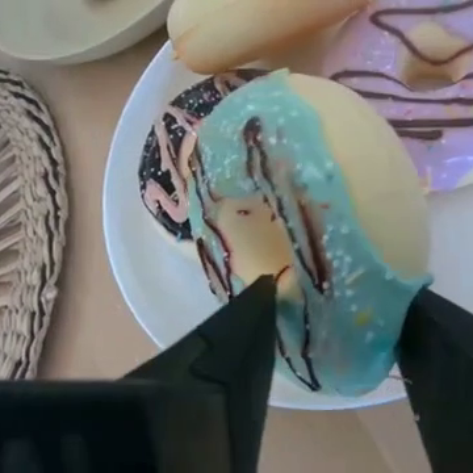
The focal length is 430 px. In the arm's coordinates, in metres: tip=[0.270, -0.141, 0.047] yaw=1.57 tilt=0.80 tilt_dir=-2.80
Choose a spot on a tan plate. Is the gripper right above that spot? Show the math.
Tan plate: pixel (62, 32)
Where the gripper would land: (330, 307)
Gap right in the image ≈ -0.176 m
Gap up in the image ≈ 0.194 m
Image right, in the arm's axes = (cos(yaw), sin(yaw)) = (cos(1.57), sin(1.57)) = (0.001, 1.000)
Image up, in the arm's axes = (-sin(yaw), cos(yaw)) = (-1.000, 0.001)
Move = gap right × image right + gap up × image up = -0.176 × (0.001, 1.000) + 0.194 × (-1.000, 0.001) = (-0.194, -0.176) m
Target = tip + move = (0.270, -0.141) + (-0.194, -0.176) = (0.076, -0.317) m
Distance to move = √((-0.194)² + (-0.176)²) = 0.262 m
Lined up (within 0.02 m)? 0.262 ≥ 0.02, so no
